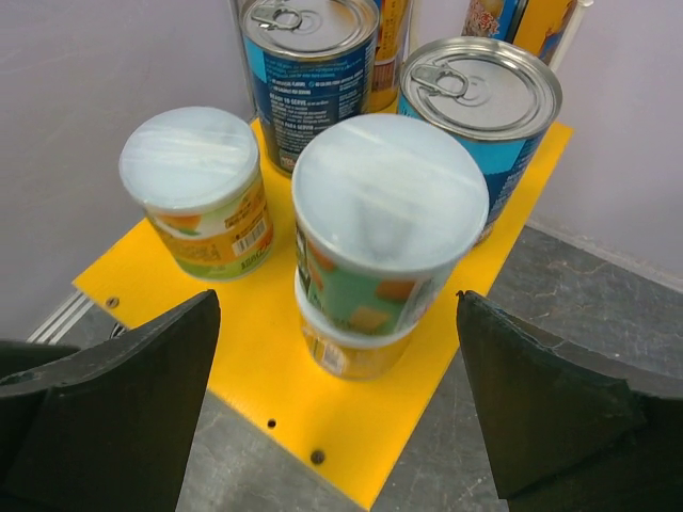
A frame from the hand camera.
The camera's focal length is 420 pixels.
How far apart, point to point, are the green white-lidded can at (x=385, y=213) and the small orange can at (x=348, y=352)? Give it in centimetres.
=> 9.3
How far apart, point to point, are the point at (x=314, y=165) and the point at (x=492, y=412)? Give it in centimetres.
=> 9.5
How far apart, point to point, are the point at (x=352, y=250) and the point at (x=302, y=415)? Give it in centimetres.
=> 14.5
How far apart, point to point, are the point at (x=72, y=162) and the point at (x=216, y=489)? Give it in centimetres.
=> 49.4
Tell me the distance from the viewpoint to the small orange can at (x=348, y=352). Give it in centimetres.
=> 20.5
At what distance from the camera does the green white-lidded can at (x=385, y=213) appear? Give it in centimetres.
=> 13.6
